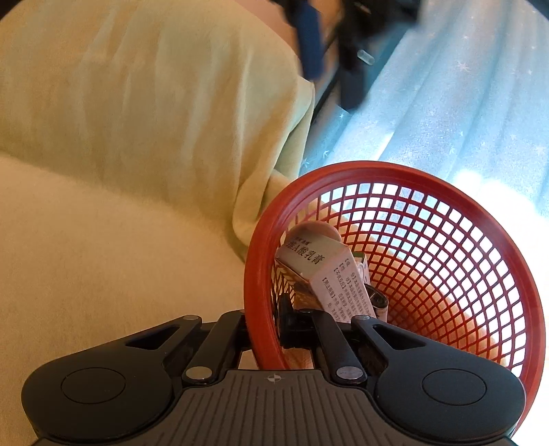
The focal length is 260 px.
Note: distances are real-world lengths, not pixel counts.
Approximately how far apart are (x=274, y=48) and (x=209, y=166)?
0.27 metres

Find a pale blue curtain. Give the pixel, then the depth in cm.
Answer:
(446,103), 39.7 cm

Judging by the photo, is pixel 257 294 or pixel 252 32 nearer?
pixel 257 294

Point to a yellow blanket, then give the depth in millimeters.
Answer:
(137, 137), 353 millimeters

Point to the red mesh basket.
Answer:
(446,220)

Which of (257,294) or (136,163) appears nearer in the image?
(257,294)

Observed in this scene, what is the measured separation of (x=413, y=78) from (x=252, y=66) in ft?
1.13

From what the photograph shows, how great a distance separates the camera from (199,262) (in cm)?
36.9

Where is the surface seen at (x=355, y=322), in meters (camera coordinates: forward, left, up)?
(0.087, -0.028, -0.029)

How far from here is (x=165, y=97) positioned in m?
0.34

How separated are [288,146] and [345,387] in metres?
0.51

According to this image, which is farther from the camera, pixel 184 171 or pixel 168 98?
pixel 184 171

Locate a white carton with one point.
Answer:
(319, 271)

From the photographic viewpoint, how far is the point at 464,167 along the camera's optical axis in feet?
1.27

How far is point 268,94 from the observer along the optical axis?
1.388 feet

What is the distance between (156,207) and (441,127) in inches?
23.23

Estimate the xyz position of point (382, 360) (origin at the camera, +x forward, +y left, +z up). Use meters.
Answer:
(0.062, -0.029, -0.033)

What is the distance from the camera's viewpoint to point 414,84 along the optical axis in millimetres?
419

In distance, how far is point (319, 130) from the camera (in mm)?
500

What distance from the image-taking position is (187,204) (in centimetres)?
46.4

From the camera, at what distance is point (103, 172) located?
0.35m
